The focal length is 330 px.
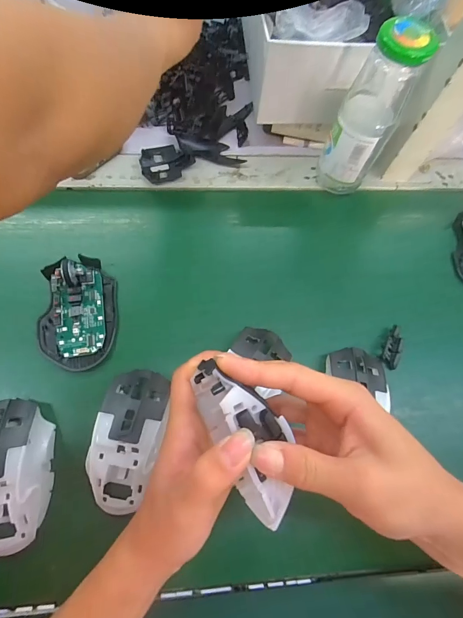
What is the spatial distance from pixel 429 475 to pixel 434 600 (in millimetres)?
178

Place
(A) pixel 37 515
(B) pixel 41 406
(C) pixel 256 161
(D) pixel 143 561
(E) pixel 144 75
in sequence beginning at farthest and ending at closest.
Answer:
(C) pixel 256 161
(B) pixel 41 406
(A) pixel 37 515
(E) pixel 144 75
(D) pixel 143 561

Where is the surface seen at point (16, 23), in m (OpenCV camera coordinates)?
(-0.077, -0.102, 0.118)

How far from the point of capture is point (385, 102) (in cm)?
35.0

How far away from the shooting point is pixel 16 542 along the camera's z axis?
0.261 metres

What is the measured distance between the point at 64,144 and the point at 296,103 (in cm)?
29.1

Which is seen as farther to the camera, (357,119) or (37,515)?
(357,119)

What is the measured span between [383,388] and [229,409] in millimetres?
188

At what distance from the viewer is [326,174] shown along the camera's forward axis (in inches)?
15.34

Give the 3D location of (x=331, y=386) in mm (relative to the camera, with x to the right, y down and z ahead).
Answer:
(60, 47, 196)

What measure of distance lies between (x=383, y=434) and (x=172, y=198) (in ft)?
1.455

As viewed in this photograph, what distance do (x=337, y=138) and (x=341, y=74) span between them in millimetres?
59

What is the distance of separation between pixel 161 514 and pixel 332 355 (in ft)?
0.678

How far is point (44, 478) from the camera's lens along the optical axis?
27.4 cm

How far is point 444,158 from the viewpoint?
1.433ft

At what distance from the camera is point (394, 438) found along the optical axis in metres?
0.182

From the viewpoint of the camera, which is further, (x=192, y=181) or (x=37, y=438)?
(x=192, y=181)

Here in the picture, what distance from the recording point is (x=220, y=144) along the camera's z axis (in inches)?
16.66

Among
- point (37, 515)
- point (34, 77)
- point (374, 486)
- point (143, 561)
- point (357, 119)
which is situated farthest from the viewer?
point (357, 119)

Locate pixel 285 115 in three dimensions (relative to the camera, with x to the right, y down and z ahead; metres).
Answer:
(0.061, -0.217, 0.369)

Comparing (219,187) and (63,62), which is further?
(219,187)

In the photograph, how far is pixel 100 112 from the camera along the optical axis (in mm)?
176

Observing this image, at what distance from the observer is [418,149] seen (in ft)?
1.226
